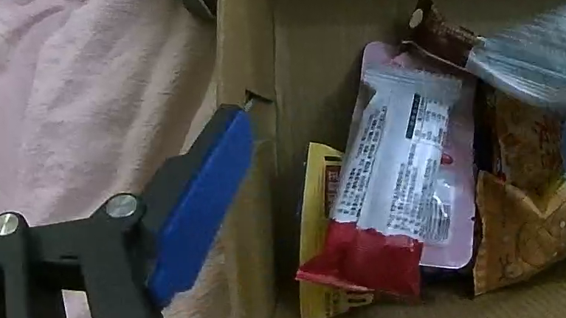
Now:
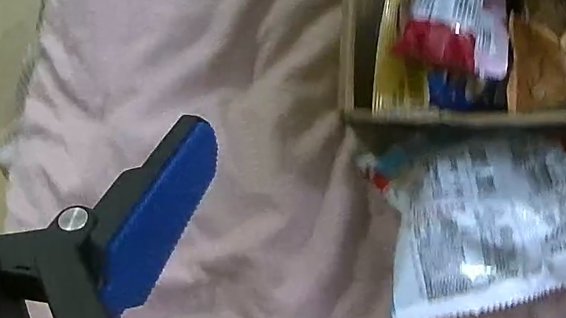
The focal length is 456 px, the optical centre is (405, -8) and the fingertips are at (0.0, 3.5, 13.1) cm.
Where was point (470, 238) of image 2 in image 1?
out of view
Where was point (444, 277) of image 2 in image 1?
out of view
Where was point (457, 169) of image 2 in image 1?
out of view
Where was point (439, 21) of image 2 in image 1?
[370, 225]
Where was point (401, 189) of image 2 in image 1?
out of view
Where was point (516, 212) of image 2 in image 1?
out of view
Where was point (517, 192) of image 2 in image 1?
out of view
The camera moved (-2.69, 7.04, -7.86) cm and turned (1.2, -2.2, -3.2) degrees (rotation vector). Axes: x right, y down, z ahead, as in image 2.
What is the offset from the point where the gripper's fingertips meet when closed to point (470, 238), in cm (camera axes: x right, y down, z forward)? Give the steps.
In image 1: out of view, so can't triangulate
Depth ≈ 17.4 cm
Right of the camera ≈ 2.8 cm
Down from the camera ≈ 10.6 cm
From the fingertips = (right, down, depth) - fingertips = (2.8, 10.6, 17.4) - (0.0, 3.5, 13.1) = (2.8, 7.1, 4.3) cm
Would the fingertips close on that exact spot? no
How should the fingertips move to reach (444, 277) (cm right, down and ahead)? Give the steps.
In image 1: out of view, so can't triangulate
Depth ≈ 16.3 cm
Right of the camera ≈ 1.6 cm
Down from the camera ≈ 11.9 cm
From the fingertips = (right, down, depth) - fingertips = (1.6, 11.9, 16.3) - (0.0, 3.5, 13.1) = (1.6, 8.4, 3.2) cm
Would the fingertips close on that exact spot? no
